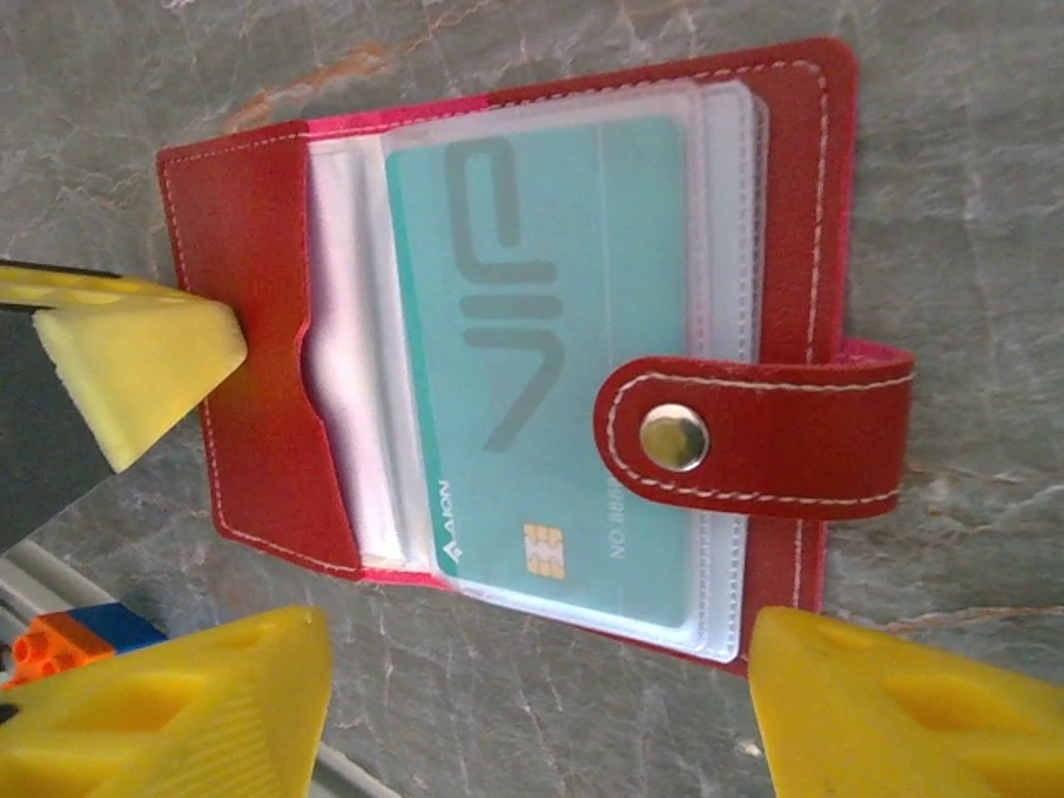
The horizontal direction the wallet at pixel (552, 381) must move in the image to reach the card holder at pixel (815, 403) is right.
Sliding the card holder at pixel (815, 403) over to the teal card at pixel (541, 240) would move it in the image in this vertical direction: up.
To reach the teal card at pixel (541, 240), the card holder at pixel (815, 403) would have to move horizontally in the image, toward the left.
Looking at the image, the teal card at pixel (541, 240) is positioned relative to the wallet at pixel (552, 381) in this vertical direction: up.
